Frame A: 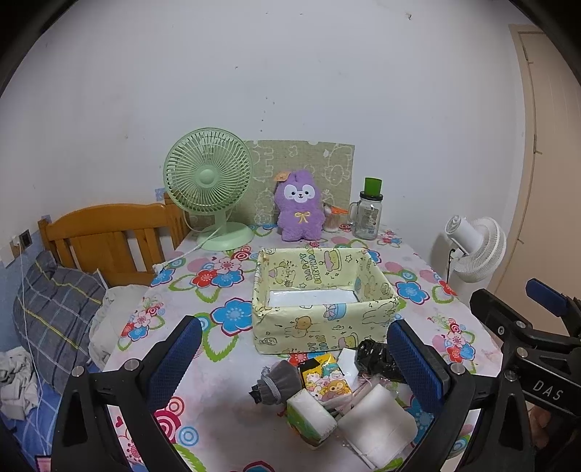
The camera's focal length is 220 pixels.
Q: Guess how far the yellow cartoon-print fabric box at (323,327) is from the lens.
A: About 27cm.
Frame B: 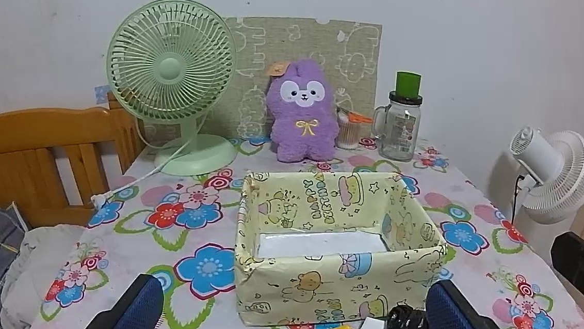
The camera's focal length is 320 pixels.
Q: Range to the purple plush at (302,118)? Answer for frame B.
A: About 61cm.
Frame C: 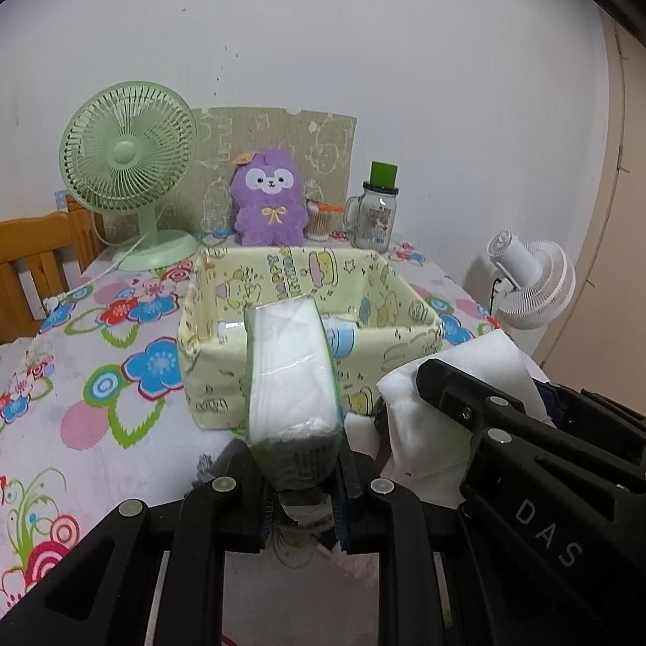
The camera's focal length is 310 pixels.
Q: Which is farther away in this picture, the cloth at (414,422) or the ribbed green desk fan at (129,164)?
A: The ribbed green desk fan.
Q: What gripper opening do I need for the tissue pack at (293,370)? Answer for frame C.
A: About 2cm.
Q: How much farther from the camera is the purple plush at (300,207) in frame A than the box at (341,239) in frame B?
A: 21cm.
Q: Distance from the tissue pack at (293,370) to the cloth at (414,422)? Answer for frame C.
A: About 7cm.
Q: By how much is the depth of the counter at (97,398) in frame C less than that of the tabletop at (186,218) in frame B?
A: 21cm.
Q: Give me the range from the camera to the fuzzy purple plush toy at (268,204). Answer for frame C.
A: About 50cm.
